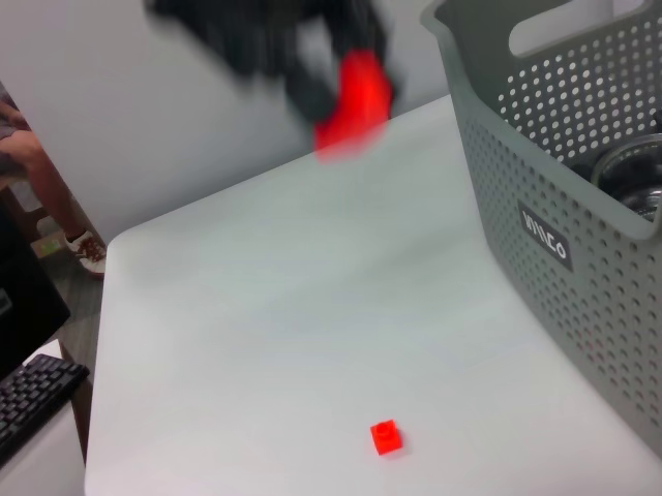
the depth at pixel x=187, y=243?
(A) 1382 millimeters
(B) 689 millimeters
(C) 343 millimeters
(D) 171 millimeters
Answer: (B) 689 millimeters
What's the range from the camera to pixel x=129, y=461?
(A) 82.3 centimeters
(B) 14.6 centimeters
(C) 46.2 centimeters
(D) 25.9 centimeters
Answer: (C) 46.2 centimeters
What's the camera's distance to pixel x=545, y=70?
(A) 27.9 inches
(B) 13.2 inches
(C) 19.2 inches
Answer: (C) 19.2 inches
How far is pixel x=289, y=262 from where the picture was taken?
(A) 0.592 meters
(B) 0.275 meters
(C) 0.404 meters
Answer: (A) 0.592 meters
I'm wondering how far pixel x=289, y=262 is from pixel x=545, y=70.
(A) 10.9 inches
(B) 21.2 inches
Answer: (A) 10.9 inches
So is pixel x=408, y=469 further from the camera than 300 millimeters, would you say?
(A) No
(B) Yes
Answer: (B) Yes
